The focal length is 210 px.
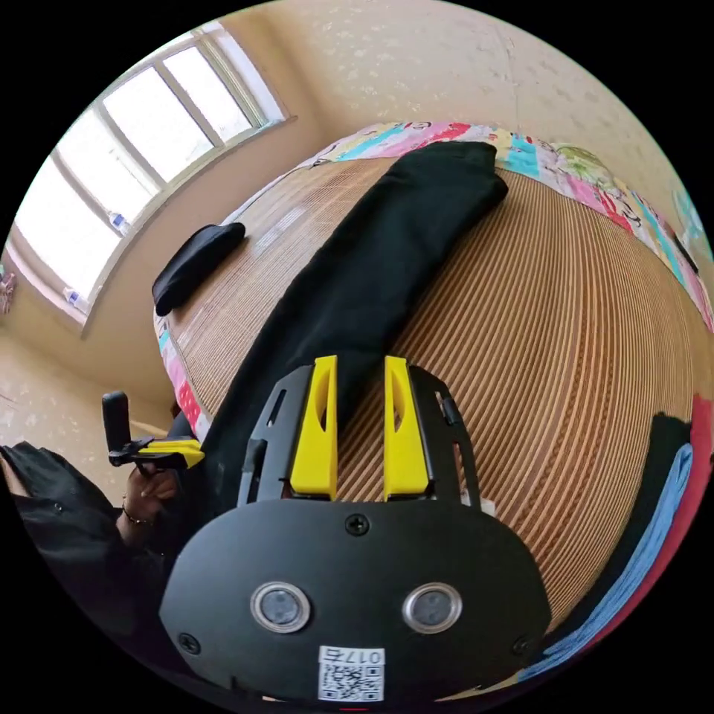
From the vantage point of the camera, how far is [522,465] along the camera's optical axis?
145 mm

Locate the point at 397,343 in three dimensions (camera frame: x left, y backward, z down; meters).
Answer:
(-0.047, -0.232, -0.026)

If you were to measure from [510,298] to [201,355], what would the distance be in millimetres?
526

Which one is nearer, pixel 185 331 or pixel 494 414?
pixel 494 414

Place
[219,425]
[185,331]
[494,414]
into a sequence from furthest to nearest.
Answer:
[185,331], [219,425], [494,414]

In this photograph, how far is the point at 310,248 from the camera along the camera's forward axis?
14.81 inches

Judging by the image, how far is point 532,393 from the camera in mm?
166

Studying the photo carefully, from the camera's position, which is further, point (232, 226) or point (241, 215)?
point (241, 215)

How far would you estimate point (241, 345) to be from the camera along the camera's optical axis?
1.065 feet

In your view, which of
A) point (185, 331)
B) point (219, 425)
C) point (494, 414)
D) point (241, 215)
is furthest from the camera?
point (241, 215)

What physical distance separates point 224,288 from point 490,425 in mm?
574

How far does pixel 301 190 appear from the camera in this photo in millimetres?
550

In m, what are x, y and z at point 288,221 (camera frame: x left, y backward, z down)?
(0.180, -0.467, -0.390)

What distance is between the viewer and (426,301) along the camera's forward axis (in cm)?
24.3

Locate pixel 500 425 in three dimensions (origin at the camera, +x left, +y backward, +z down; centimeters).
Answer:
(-13.8, -16.7, 5.6)

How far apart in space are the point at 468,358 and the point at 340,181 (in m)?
0.645

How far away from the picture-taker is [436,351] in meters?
0.214

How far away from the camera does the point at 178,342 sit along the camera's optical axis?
41.2 cm

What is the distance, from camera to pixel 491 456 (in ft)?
0.521

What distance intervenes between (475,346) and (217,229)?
0.746 meters

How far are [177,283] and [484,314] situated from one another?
0.709 meters

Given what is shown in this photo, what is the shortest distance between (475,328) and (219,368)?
39.1cm
